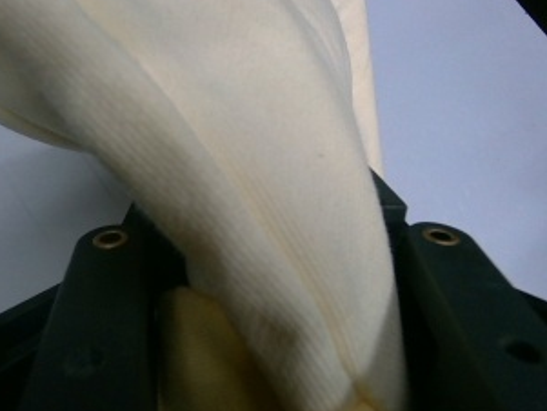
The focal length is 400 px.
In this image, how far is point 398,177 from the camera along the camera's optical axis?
0.24 meters

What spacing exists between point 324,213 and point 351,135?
1.8 cm

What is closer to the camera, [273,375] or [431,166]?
[273,375]

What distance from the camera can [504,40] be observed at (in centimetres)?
34.5

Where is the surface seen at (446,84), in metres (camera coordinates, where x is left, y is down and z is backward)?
(-0.122, -0.086, -0.291)

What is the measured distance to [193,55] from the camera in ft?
0.21

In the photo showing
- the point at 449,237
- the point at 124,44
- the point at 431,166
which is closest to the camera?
the point at 124,44

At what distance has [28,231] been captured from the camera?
0.14 metres

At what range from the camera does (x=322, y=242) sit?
0.213 ft

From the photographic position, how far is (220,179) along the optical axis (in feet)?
0.20

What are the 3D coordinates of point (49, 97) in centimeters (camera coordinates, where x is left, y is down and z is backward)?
(3.6, -1.7, -6.0)

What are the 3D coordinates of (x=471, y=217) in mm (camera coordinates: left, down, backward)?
(-122, 7, -256)

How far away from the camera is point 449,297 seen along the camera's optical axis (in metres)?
0.07

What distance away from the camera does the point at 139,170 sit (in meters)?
0.06

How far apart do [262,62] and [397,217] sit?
44 millimetres

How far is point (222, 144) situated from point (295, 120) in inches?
0.57

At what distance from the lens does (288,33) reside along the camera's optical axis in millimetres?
73

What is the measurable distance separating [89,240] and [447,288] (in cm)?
6.7

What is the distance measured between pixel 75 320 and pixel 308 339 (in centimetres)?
3.6

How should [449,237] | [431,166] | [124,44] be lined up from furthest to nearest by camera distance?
[431,166] > [449,237] > [124,44]

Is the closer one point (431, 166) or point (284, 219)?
point (284, 219)

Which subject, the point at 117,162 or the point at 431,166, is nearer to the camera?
the point at 117,162

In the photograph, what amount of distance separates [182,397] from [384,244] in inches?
1.74
